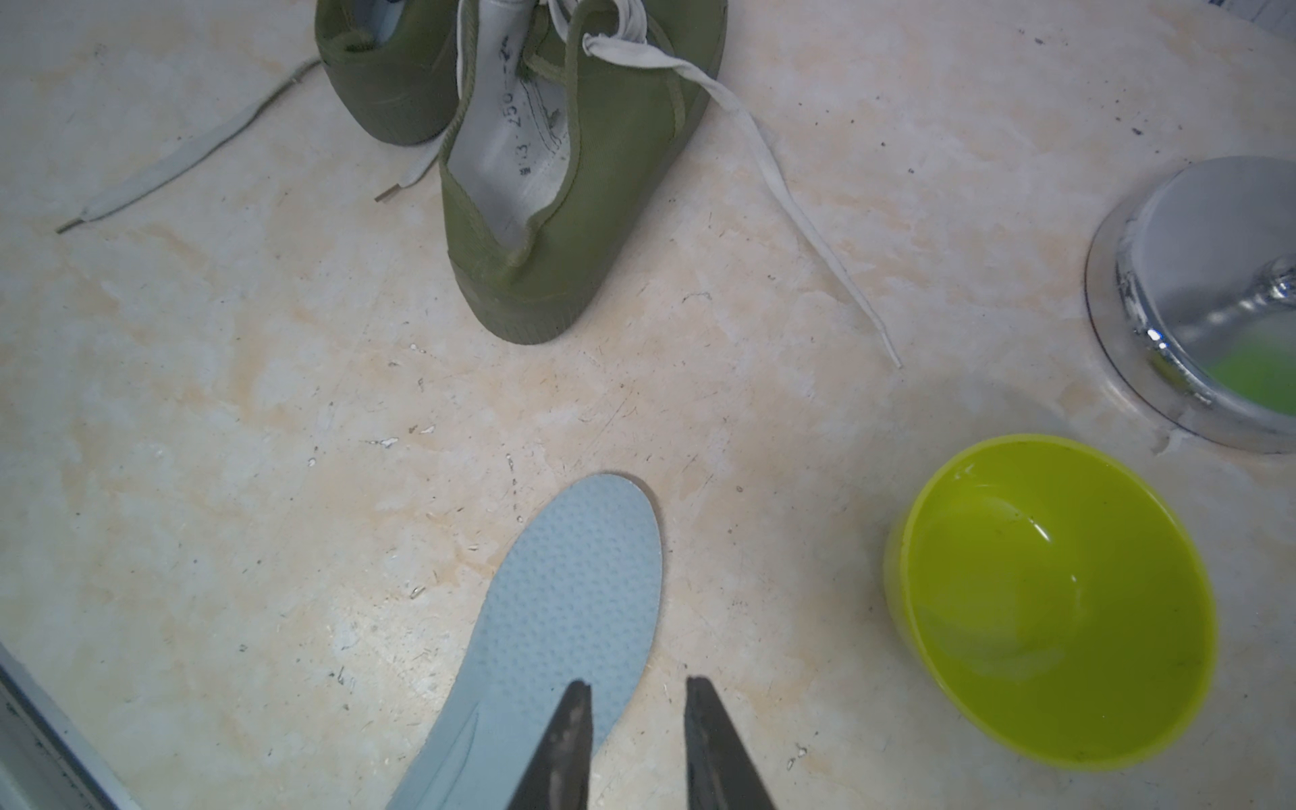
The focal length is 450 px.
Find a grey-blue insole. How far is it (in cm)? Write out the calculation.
Pixel: (570, 596)
Endpoints: (474, 629), (628, 700)
Size in pixels = sqrt((628 - 474)^2 + (700 - 629)^2) = 170 px
Real size ≈ 7.8 cm
Distance from the camera = focal length * real size / size in pixels = 450 * 7.8 / 170 = 20.6 cm
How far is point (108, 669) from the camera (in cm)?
22.4
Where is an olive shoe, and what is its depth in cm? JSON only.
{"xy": [559, 231], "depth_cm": 20.9}
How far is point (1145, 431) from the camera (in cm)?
23.0
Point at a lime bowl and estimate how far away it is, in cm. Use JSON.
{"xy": [1053, 617], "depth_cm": 20.4}
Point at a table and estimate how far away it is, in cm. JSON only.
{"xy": [210, 420], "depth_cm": 25.0}
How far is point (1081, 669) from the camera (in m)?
0.188
